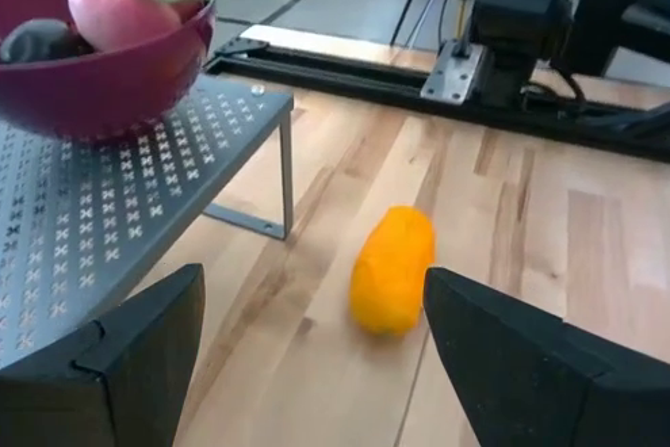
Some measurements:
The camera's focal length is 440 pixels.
If this image were spun half a turn, would the gripper appear left of the pink fruit at (119, 19)?
Yes

Would the centre of the photo get closer to the pink fruit at (119, 19) if the pink fruit at (119, 19) were nudged slightly leftward?
No

Which border of the frame, left or right, lies furthest from the purple bowl at (80, 99)?
Right

